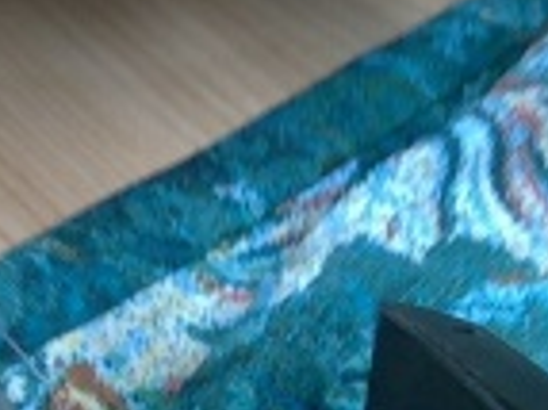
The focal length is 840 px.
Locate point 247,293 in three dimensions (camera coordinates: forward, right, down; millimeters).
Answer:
(134, -4, 14)

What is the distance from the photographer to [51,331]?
121 mm

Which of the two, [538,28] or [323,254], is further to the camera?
[538,28]

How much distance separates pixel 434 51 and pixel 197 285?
2.81 inches

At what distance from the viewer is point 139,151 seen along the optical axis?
152 millimetres

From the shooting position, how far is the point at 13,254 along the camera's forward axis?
12.9 centimetres

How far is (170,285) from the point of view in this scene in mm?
132

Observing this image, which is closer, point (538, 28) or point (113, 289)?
point (113, 289)

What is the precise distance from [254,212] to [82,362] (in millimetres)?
41

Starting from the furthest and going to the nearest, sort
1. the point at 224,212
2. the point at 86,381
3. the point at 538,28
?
the point at 538,28, the point at 224,212, the point at 86,381

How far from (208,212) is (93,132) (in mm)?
28

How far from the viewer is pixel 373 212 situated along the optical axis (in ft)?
0.439

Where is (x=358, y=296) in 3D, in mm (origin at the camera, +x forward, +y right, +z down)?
(124, 11, 13)

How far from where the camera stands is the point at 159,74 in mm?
164

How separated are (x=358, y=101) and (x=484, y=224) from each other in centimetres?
3.5

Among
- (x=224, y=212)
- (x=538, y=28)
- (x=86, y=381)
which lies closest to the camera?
(x=86, y=381)

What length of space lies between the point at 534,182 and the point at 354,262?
0.127 ft

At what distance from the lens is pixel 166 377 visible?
123 mm

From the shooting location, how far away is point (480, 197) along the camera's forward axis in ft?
0.471

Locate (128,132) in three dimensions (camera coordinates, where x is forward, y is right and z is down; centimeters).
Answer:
(15.4, -2.7, -1.4)

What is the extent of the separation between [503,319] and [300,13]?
0.260ft

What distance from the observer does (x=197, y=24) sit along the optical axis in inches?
6.83
